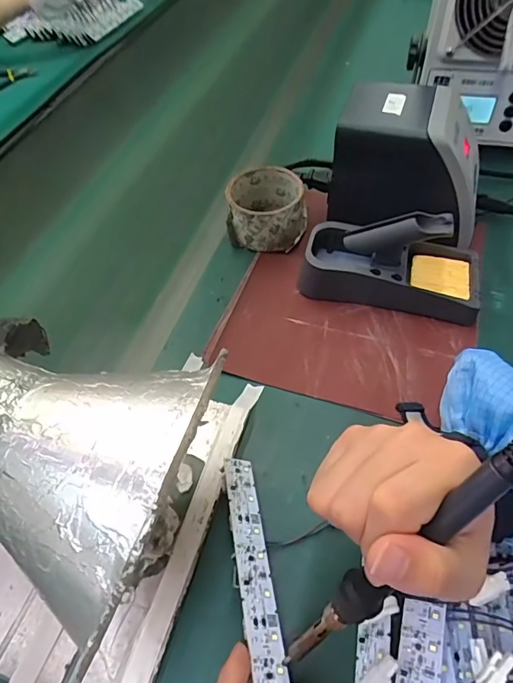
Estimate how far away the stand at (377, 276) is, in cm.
44.5
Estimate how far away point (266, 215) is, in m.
0.49
